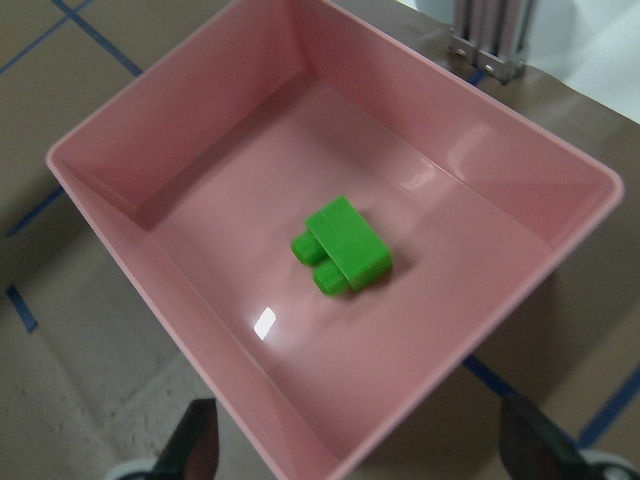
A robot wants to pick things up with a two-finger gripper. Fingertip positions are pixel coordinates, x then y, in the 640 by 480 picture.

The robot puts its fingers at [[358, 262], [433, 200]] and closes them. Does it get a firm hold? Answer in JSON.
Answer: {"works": false, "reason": "finger_hits_object"}

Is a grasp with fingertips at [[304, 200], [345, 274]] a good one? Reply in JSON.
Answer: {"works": false, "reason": "finger_hits_object"}

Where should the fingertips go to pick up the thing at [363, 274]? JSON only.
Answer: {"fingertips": [[301, 288], [383, 229]]}

